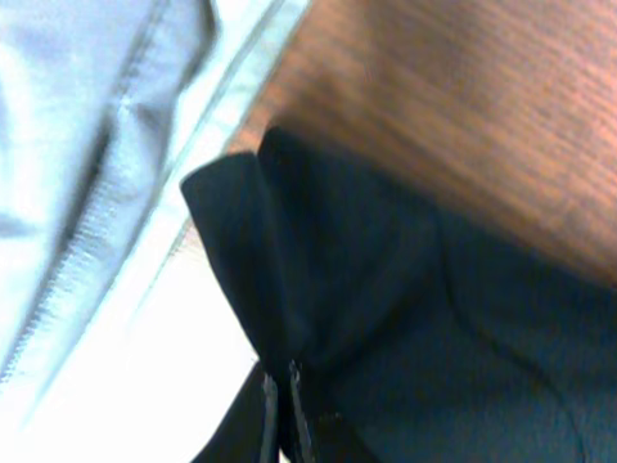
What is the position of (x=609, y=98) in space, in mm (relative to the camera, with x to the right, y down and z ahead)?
(143, -63, 205)

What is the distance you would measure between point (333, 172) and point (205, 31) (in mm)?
81

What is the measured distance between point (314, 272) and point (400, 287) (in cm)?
4.3

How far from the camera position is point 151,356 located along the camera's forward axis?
19.1cm

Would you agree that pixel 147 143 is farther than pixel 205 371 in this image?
No

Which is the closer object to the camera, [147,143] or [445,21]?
[147,143]

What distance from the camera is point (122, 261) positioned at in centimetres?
17.7

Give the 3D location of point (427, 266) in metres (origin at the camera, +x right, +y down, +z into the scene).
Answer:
(0.057, 0.017, 0.207)

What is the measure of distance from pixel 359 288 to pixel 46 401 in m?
0.152

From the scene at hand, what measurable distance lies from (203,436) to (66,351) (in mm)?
75

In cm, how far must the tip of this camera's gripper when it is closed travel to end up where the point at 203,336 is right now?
10.8

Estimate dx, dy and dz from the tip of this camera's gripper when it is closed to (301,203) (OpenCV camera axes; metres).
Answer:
(0.003, -0.047, 0.100)

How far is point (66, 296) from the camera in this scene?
0.556 feet

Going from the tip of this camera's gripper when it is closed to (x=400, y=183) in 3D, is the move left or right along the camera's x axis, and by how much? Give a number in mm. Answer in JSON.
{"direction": "right", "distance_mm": 49}

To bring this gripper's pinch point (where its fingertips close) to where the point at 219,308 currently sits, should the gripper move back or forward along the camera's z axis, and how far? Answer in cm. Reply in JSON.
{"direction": "forward", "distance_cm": 9.8}

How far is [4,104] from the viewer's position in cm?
15.2

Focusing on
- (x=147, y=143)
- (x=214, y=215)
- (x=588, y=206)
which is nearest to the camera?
(x=147, y=143)

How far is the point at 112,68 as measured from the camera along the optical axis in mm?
150

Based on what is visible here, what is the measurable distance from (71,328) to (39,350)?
1.6 cm

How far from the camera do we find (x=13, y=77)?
0.151m

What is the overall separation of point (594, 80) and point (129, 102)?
21.0 cm

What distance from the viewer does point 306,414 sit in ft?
0.223

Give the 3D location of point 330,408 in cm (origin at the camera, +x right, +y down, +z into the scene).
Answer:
(0.4, 3.0, 7.1)

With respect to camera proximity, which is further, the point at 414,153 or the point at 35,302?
the point at 414,153

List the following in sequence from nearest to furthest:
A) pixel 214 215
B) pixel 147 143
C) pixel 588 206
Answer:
1. pixel 147 143
2. pixel 214 215
3. pixel 588 206

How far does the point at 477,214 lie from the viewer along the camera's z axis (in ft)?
0.664

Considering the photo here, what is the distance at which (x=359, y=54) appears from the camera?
0.192 metres
